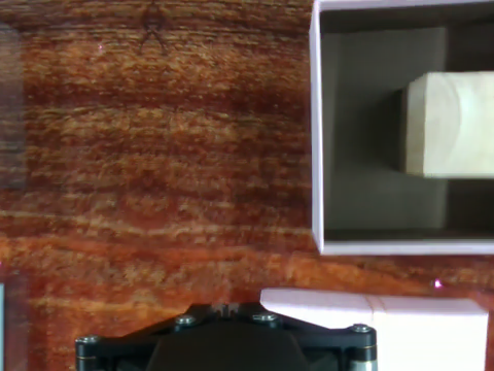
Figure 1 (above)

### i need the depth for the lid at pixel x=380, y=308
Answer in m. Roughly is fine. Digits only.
0.34

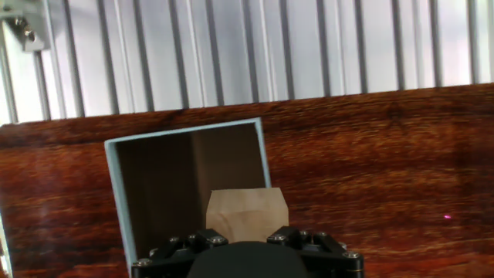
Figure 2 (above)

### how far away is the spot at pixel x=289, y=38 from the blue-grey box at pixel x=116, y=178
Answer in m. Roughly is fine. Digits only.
0.23

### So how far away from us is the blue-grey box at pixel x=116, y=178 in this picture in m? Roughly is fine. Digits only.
0.34

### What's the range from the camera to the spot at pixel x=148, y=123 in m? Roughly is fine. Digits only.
0.40

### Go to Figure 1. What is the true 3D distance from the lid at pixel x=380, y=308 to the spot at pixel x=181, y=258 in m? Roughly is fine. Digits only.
0.15

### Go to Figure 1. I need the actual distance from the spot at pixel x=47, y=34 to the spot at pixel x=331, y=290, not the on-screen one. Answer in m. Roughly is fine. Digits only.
0.29

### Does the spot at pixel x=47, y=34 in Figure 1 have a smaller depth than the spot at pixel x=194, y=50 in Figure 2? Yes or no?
yes

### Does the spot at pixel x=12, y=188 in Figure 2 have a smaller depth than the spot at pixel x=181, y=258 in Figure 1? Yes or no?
no

